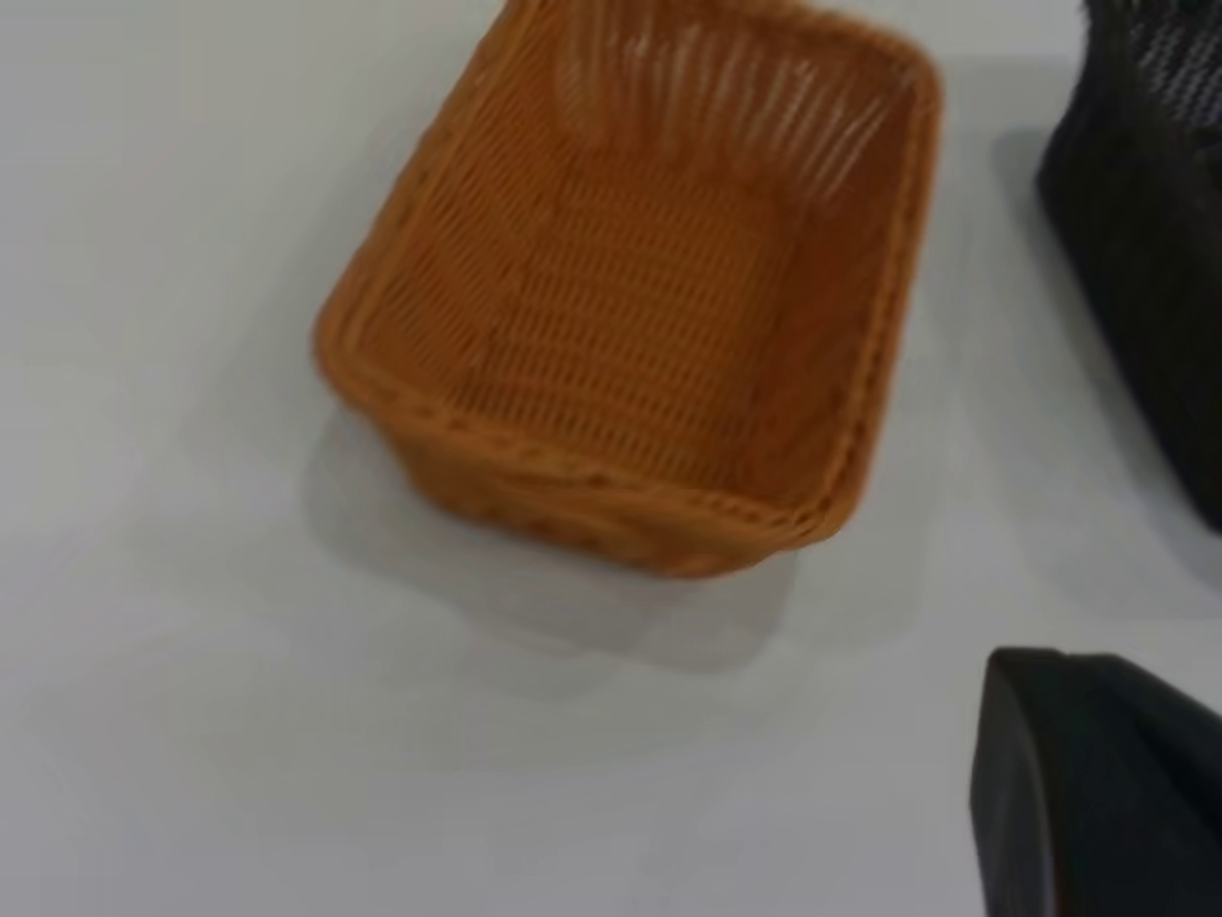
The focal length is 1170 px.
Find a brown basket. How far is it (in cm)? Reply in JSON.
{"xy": [648, 308], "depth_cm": 53.9}
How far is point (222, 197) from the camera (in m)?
0.548
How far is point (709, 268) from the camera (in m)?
0.561
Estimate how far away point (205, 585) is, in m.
0.442
